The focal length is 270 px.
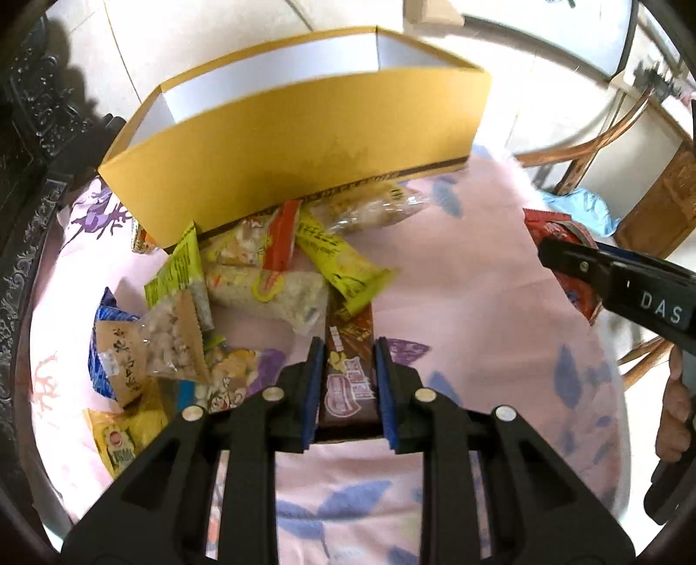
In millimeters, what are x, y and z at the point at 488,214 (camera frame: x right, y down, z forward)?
(135, -58, 225)

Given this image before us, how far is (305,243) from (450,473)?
159mm

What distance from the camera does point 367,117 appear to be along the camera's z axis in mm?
173

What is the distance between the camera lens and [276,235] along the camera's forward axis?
0.623ft

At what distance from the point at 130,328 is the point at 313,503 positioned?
0.17 m

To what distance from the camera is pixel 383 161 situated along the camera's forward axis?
0.22 meters

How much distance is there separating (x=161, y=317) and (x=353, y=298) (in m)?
0.13

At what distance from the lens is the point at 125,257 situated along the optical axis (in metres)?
0.23

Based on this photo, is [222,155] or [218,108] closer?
[218,108]

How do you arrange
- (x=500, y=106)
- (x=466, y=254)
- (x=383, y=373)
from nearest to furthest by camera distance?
(x=383, y=373) < (x=466, y=254) < (x=500, y=106)

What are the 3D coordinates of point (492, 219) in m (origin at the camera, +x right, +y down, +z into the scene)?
(0.138, -0.053, 0.223)

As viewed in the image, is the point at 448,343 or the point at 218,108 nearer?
the point at 218,108

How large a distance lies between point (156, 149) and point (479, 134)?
360mm

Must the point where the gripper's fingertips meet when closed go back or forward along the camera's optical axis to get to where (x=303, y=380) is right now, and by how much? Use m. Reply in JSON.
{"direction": "back", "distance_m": 0.041}

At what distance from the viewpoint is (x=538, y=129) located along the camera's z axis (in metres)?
0.51

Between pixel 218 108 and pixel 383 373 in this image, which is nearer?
pixel 383 373

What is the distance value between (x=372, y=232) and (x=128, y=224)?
301mm

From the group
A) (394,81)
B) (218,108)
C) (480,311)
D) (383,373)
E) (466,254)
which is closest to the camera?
(383,373)

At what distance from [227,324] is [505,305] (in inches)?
8.44

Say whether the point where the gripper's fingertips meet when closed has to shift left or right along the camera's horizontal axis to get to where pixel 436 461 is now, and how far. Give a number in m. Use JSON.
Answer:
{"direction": "right", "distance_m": 0.022}

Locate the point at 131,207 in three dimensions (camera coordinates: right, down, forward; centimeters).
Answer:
(-16.6, -5.3, 15.1)

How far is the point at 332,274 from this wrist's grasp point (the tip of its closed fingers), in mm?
41

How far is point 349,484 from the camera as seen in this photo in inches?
5.16

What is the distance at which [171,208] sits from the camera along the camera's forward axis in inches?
6.75

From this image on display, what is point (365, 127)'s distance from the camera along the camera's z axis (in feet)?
0.59

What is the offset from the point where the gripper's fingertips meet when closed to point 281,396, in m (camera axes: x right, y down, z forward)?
(-0.020, 0.003, -0.054)

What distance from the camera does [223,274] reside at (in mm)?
184
